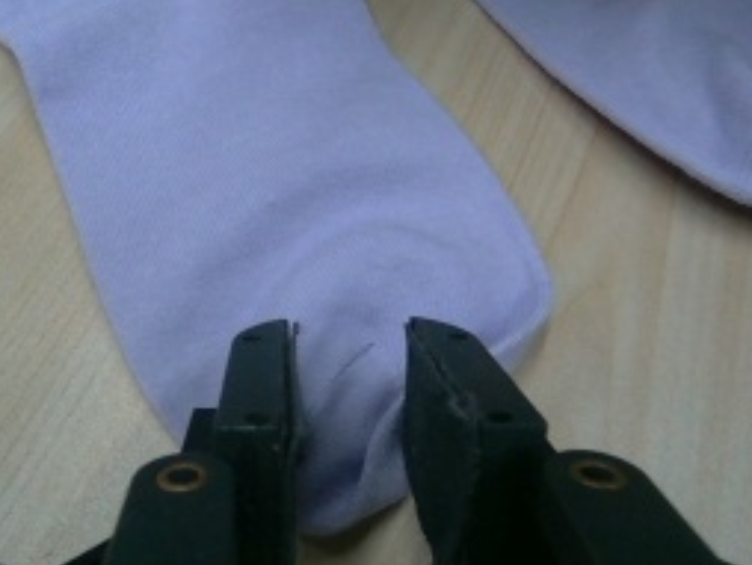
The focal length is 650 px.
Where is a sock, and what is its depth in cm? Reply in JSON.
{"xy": [282, 190], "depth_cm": 12.0}
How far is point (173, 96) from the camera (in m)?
0.136
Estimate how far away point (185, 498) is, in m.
0.064
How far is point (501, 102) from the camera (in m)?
0.146
